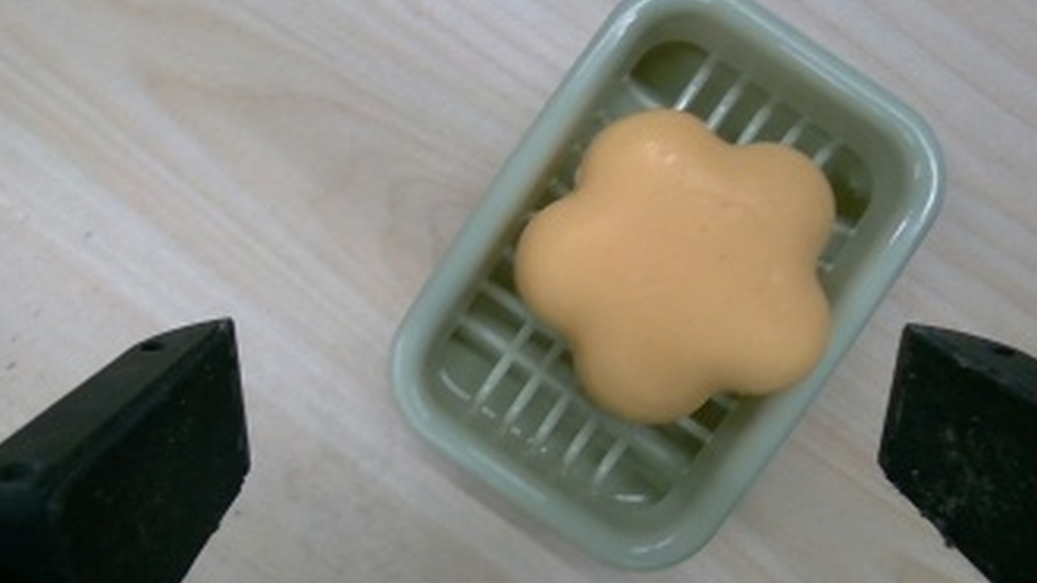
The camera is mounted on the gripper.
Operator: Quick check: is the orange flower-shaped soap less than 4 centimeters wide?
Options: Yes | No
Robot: No
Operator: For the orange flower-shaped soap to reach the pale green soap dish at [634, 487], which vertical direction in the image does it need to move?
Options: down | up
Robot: down
